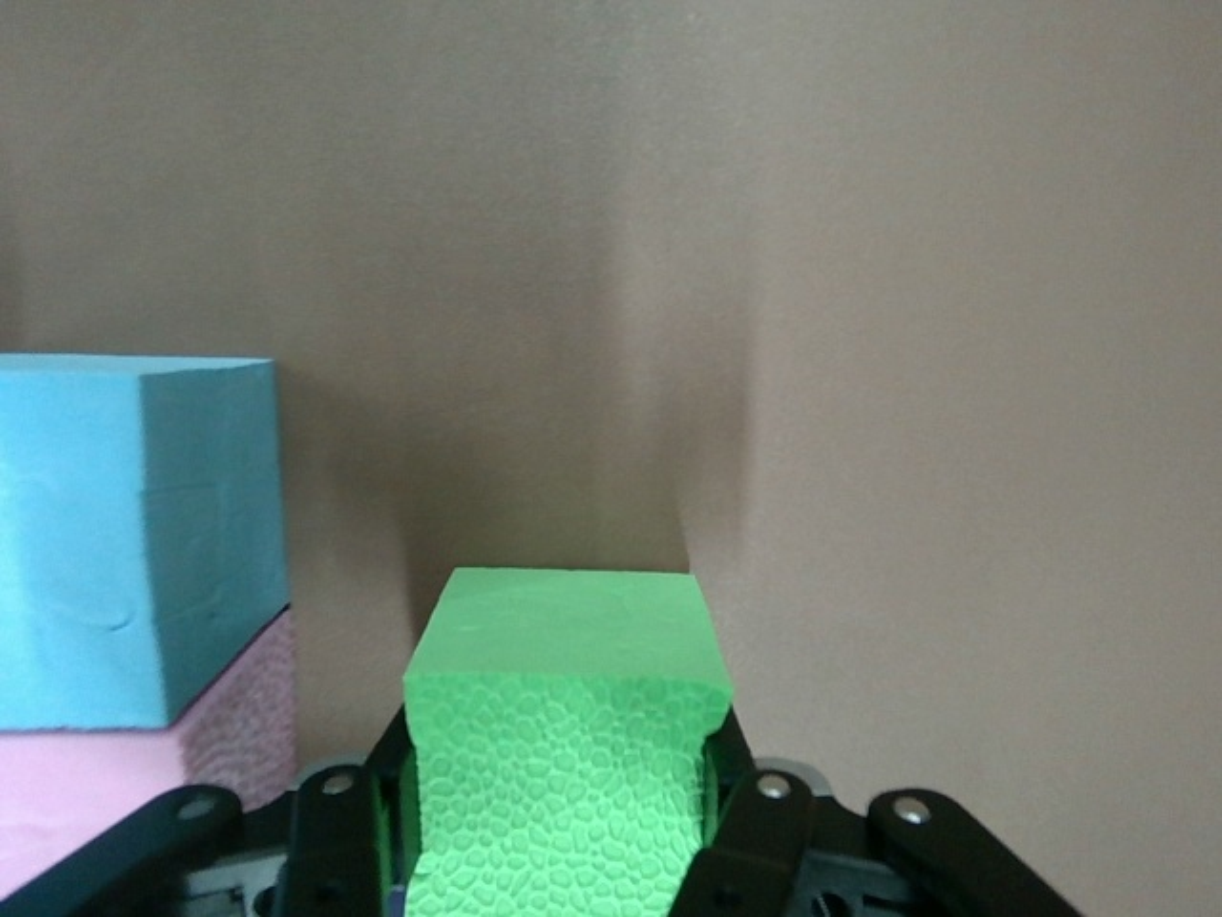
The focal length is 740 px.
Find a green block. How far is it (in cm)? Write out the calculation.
Position in the image: (569, 688)
Endpoints: (415, 743), (701, 743)
Span in the image = 701 − 415 = 286 px
Real span ≈ 5.0 cm
Distance = focal length × real span ÷ span in the image = 740 × 5.0 ÷ 286 = 12.9 cm
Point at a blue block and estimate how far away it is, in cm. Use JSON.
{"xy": [142, 520], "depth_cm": 12.0}
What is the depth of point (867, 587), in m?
0.194
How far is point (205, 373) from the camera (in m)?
0.138
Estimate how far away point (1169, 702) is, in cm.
20.7
